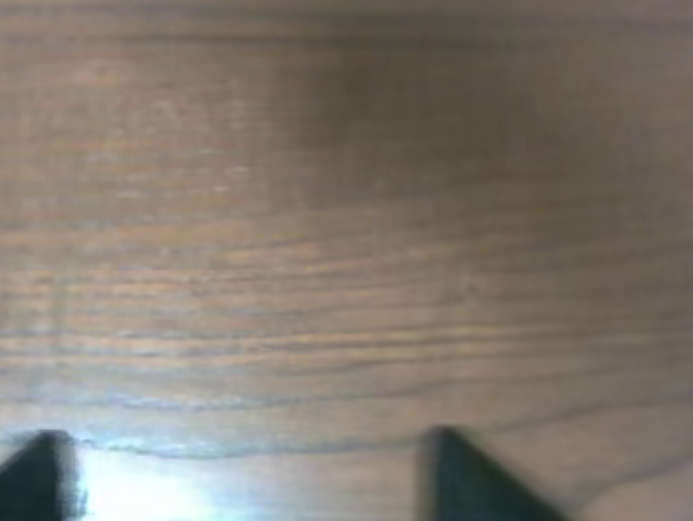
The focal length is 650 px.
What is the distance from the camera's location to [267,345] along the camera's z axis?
229 millimetres

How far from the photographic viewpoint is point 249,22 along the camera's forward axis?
0.232 m

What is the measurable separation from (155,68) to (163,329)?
95mm

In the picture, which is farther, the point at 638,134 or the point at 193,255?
the point at 638,134

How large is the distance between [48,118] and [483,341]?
6.93 inches

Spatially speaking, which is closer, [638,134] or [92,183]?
[92,183]

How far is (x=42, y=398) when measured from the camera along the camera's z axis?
0.216m

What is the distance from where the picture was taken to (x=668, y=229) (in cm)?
25.0

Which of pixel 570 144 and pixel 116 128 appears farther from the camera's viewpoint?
pixel 570 144

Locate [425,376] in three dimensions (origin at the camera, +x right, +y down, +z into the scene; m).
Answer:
(0.027, 0.041, 0.236)

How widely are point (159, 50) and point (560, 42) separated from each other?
0.481 feet

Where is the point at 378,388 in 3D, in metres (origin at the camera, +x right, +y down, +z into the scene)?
(0.010, 0.045, 0.233)

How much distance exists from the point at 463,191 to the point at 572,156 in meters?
0.042

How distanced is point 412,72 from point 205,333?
120mm

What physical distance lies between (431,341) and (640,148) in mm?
103

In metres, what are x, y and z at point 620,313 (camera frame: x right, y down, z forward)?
(0.095, 0.018, 0.246)

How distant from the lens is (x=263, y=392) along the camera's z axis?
22.8 cm

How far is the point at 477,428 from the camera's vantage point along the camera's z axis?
9.36 inches

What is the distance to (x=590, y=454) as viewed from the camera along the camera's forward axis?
243 millimetres

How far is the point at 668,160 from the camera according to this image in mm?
251

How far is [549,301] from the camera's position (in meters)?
0.243
